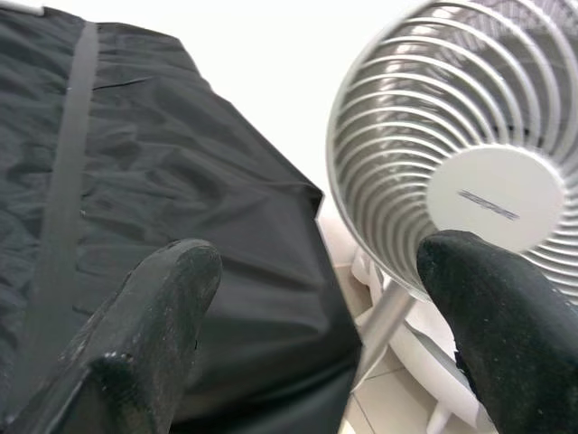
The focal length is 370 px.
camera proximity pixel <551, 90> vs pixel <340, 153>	pixel <551, 90>
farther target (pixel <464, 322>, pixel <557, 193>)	pixel <557, 193>
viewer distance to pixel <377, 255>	11 inches
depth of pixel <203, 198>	9 inches
